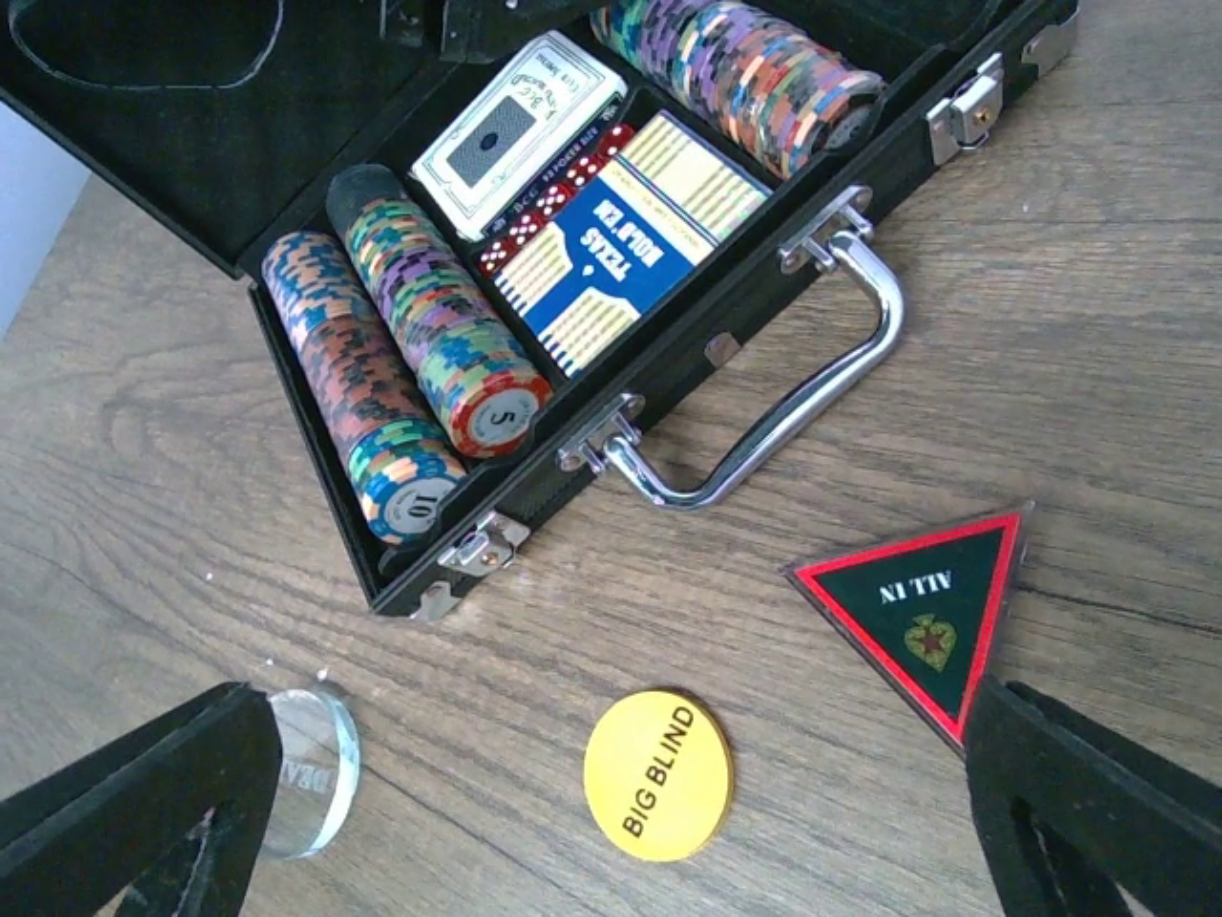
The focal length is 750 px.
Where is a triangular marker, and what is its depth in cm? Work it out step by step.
Pixel: (919, 600)
Opposite edges: (908, 537), (962, 747)
Span in the image = sqrt((962 - 908)^2 + (747 - 537)^2) = 217 px
Real span ≈ 5.4 cm
Distance = focal length * real span / span in the image = 750 * 5.4 / 217 = 18.7 cm
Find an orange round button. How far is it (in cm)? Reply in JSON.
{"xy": [659, 768], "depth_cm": 22.1}
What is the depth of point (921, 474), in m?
0.217
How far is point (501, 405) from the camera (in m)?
0.262
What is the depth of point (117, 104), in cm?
32.1
